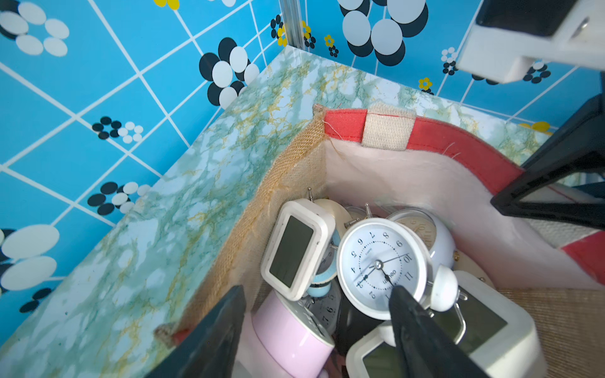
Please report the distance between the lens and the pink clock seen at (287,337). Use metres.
roughly 0.20 m
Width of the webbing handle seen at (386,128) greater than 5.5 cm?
no
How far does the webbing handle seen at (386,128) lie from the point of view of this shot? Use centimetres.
roughly 18 cm
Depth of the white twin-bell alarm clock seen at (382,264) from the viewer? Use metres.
roughly 0.20 m
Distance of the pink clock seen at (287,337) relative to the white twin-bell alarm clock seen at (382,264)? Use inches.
roughly 4 in
